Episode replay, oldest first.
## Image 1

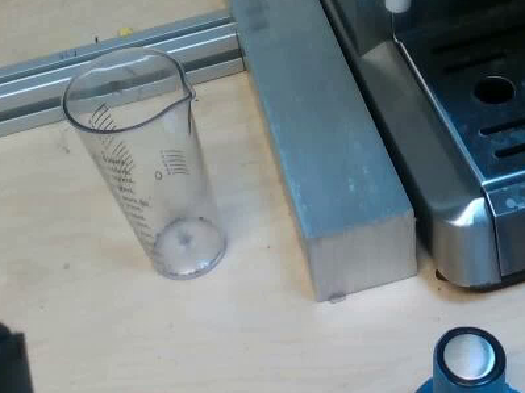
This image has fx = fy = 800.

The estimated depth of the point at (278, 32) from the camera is 45 cm.
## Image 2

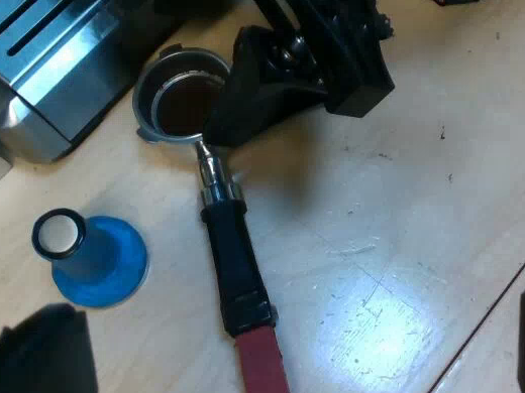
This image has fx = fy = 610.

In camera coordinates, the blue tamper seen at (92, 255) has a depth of 30 cm.
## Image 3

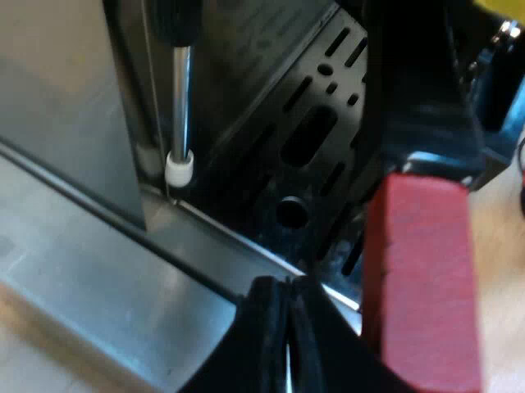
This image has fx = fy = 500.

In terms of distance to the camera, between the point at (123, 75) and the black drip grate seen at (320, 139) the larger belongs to the black drip grate seen at (320, 139).
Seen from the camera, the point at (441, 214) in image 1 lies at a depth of 34 cm.
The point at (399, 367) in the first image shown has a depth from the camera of 36 cm.
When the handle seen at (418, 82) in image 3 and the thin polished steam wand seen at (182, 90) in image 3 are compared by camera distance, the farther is the thin polished steam wand.
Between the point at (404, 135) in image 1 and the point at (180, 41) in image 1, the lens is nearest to the point at (404, 135) in image 1.
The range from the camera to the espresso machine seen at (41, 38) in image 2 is 33 cm.
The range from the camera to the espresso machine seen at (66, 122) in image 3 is 22 cm.
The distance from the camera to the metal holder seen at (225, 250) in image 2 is 32 cm.
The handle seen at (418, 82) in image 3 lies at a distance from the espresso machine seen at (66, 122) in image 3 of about 16 cm.
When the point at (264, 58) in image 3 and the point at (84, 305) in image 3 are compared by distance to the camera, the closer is the point at (84, 305) in image 3.
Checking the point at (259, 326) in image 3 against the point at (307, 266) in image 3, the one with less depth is the point at (259, 326) in image 3.
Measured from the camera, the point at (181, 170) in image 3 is 23 cm away.
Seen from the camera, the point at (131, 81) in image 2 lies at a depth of 38 cm.
